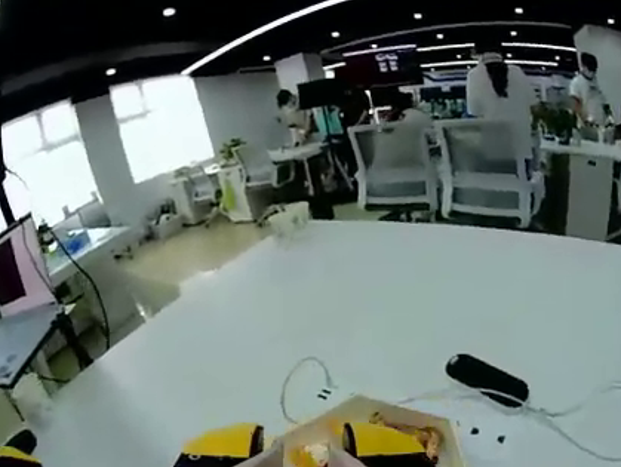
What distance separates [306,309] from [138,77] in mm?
5449

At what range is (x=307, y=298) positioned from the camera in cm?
60.0

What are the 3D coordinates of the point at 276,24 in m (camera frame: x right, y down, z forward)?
(-0.430, -2.841, 3.516)

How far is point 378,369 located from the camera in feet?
1.27

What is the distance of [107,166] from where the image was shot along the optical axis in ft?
13.15

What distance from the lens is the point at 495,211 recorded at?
1.42 meters

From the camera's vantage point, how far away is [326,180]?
419.8 centimetres

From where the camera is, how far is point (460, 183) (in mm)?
1538

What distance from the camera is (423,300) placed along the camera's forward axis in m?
0.51

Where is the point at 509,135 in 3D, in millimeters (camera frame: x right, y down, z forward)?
(945, -506, 1241)

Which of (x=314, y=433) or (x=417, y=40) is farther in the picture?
(x=417, y=40)

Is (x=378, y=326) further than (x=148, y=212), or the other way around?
(x=148, y=212)

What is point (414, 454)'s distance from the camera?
73mm

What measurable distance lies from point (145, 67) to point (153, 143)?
53.23 inches

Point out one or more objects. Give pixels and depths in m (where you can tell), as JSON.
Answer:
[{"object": "white cable", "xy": [596, 438]}, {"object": "tray", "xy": [454, 458], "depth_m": 0.219}]

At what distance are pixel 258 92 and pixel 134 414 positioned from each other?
661.7 cm

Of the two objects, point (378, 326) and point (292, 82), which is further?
point (292, 82)

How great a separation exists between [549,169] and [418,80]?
1.34 metres
